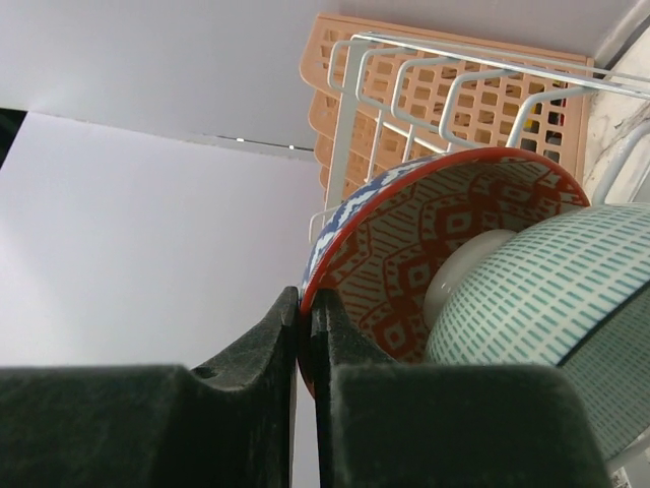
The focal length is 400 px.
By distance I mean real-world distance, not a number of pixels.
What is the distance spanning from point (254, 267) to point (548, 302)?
0.614m

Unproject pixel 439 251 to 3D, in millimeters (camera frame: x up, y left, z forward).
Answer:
(-3, -49, 176)

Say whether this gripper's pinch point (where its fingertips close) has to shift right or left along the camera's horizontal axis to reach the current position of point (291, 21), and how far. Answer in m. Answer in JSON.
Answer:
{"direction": "left", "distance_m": 0.032}

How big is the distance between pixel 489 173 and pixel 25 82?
2.853ft

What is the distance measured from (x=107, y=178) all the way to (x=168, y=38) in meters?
0.361

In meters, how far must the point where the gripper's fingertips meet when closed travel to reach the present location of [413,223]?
0.054

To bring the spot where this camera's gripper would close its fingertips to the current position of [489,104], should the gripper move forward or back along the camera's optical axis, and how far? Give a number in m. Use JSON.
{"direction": "forward", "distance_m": 0.223}

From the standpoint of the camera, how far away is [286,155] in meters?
0.734

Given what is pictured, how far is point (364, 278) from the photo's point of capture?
16.9cm

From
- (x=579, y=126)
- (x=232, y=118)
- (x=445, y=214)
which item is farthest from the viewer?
(x=232, y=118)

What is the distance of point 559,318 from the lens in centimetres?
8.8

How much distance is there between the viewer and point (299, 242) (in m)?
0.686

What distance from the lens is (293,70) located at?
20.66 inches

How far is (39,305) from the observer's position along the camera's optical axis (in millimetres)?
704

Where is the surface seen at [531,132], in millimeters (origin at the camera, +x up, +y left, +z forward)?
(105, -189, 367)

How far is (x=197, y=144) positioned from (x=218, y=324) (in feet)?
1.148

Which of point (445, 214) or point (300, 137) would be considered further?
point (300, 137)

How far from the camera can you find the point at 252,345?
0.298 feet

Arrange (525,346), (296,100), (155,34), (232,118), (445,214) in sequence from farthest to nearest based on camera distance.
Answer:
(232,118), (296,100), (155,34), (445,214), (525,346)

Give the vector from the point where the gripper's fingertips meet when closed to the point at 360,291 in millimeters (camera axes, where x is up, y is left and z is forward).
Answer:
(-1, -21, 20)

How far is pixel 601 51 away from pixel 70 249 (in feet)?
2.739

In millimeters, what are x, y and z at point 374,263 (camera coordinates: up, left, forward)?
(-8, -20, 170)

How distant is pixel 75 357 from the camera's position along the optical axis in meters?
0.669

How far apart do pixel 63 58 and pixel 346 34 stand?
18.90 inches

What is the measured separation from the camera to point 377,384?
3.5 centimetres

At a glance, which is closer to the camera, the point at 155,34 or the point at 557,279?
the point at 557,279

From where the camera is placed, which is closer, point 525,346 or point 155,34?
point 525,346
